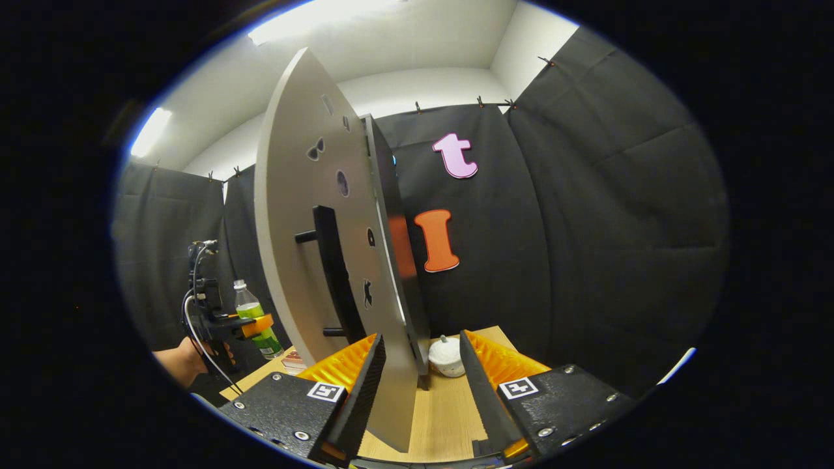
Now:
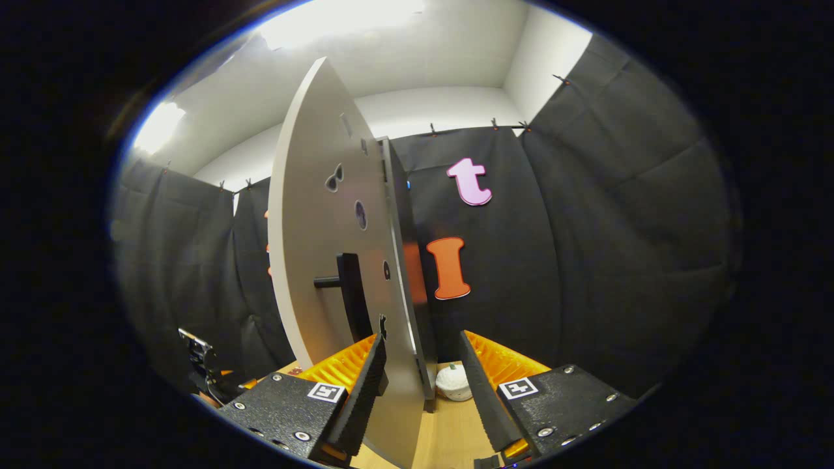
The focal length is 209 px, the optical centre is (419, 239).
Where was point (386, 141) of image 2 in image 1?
[368, 118]
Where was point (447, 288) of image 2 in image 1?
[436, 260]
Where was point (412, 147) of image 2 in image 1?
[397, 125]
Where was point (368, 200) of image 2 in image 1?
[350, 171]
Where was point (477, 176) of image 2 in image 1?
[462, 150]
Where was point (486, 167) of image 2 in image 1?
[471, 141]
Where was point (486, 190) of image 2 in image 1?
[472, 163]
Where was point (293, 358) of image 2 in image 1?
[289, 343]
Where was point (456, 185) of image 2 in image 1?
[442, 159]
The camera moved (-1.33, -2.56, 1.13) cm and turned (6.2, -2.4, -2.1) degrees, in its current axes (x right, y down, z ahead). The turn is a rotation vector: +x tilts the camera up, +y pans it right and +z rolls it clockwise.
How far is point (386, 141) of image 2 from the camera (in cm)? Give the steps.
In image 1: (368, 118)
Lens distortion: too large to triangulate
Depth by eye ~ 42.8 cm
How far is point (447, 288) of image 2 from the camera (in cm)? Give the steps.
In image 1: (436, 260)
Lens distortion: small
Without the rotation = (436, 260) rotated by (-6.2, 2.4, 2.1) degrees = (444, 284)
Shift in y = 284 - 288 = -4 px, too small to triangulate
Depth by eye ~ 73.8 cm
